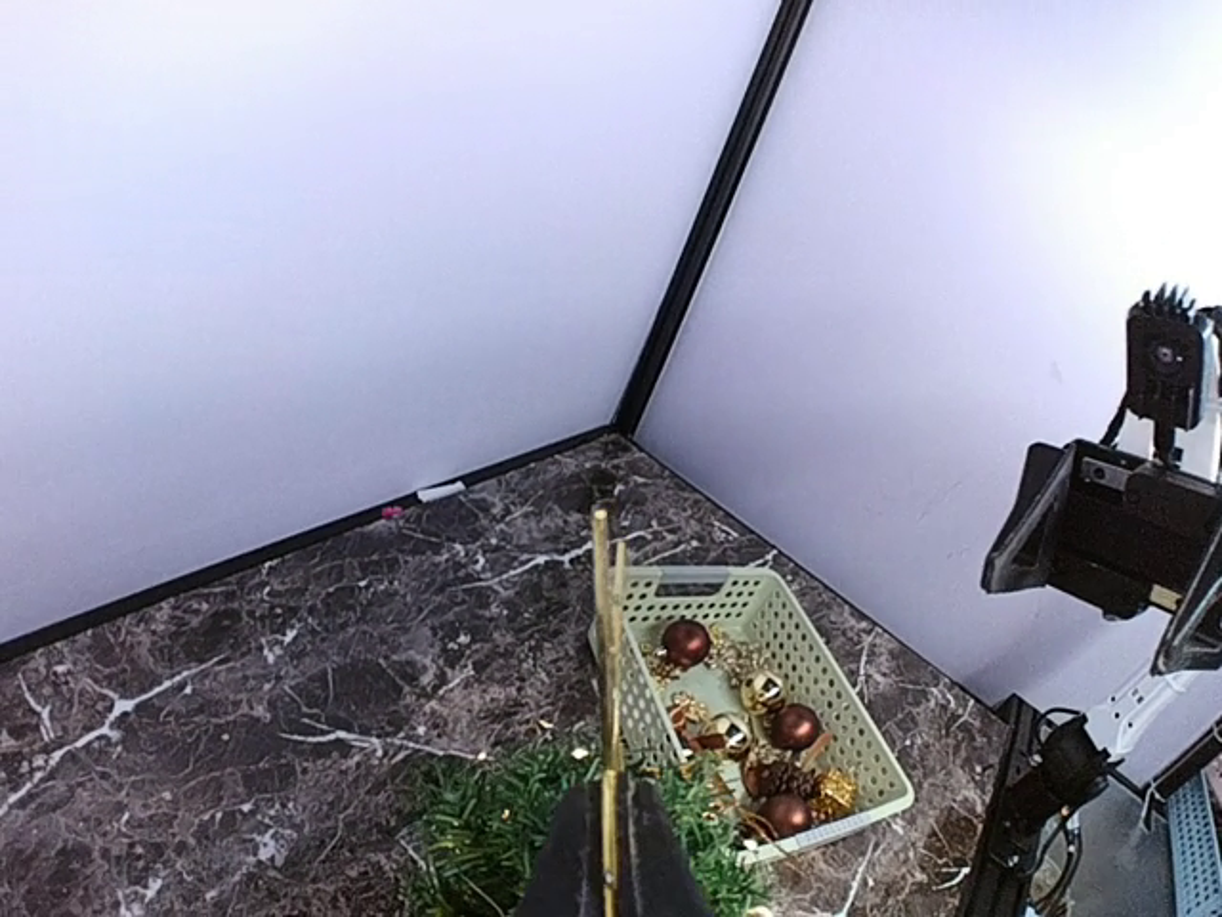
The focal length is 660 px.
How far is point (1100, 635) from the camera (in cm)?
66.4
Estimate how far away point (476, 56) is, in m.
0.471
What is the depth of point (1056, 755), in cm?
50.9
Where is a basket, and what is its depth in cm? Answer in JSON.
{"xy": [749, 602], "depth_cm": 68.6}
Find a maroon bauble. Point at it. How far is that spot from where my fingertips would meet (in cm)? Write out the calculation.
Where the fingertips would meet: pixel (611, 809), depth ≈ 9.2 cm
Maroon bauble: pixel (684, 639), depth ≈ 61.0 cm
Forward = object depth - fingertip depth = 61.0 - 9.2 = 51.8 cm
Right of the fingertips ≈ 8.3 cm
Down from the fingertips ≈ 11.6 cm
Straight-line distance = √(forward² + right² + down²) = √(51.8² + 8.3² + 11.6²) = 53.7 cm
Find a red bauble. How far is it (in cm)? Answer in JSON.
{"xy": [787, 812], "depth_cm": 46.9}
